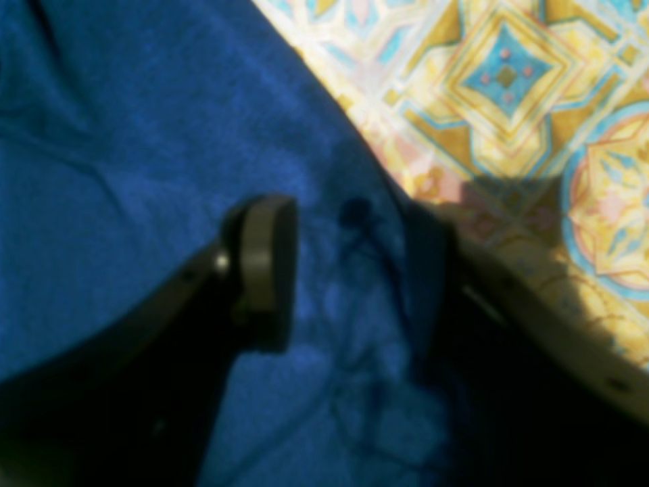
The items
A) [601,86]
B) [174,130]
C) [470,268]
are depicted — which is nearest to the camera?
[470,268]

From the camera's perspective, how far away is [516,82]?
6.36 inches

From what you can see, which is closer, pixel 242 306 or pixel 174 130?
pixel 242 306

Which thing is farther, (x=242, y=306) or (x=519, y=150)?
(x=519, y=150)

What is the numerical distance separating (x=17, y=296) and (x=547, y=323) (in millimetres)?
272

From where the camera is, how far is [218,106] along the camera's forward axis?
0.621 feet

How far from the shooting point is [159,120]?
19.6 cm

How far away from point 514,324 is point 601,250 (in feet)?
0.446

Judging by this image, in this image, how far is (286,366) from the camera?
198 millimetres

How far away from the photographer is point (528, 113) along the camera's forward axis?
0.162 m

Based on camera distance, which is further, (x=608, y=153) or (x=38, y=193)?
(x=38, y=193)

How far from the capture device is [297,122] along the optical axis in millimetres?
182

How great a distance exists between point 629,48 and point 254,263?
18.6 cm

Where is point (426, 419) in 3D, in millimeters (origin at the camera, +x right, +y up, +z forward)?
(53, -91, 189)

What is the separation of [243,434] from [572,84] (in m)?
0.241

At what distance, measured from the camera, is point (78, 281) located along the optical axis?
0.217 meters

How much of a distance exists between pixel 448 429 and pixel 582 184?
0.447ft

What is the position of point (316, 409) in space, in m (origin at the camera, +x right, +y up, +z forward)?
(-0.004, -0.089, 0.198)

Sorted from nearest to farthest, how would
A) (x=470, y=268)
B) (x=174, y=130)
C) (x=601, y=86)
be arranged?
(x=470, y=268)
(x=601, y=86)
(x=174, y=130)

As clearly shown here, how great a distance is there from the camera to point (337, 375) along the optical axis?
194 mm

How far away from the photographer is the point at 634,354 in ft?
0.547

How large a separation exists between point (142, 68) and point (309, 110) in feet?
0.295

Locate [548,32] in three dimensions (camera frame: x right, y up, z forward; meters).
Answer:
(0.099, 0.093, 0.157)
